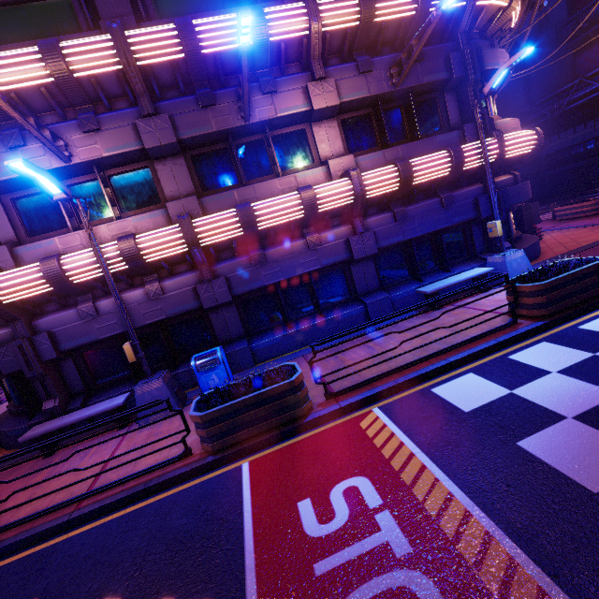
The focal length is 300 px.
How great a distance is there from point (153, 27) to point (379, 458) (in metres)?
10.7

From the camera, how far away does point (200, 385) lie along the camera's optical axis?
7.98 meters

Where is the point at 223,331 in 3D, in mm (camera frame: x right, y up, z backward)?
(-2477, -1049, -9727)

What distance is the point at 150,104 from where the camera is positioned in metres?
8.01

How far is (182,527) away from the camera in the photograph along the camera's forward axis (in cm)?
437

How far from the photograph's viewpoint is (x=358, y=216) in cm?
955

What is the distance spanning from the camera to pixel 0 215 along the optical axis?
8.16 meters

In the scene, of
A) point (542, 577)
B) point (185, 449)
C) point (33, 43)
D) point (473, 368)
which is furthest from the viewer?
point (33, 43)

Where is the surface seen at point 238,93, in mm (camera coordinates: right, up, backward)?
(-1700, 5722, -8305)

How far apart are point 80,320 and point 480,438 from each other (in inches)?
387

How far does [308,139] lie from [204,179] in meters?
3.60

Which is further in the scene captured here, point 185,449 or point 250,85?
point 250,85

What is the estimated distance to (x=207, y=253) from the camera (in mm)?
8969

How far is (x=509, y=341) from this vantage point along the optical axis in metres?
6.49

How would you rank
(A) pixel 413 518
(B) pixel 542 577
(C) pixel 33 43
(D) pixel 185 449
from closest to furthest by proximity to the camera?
(B) pixel 542 577, (A) pixel 413 518, (D) pixel 185 449, (C) pixel 33 43

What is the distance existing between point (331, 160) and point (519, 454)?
8.55 meters

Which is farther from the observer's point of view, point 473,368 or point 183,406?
point 183,406

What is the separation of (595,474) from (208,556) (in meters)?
4.66

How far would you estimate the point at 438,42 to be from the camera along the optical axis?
993 cm

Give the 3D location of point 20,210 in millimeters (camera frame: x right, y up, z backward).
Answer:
(-7922, 2534, -8492)

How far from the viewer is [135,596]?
11.7 feet

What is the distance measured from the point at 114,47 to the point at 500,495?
11412 millimetres
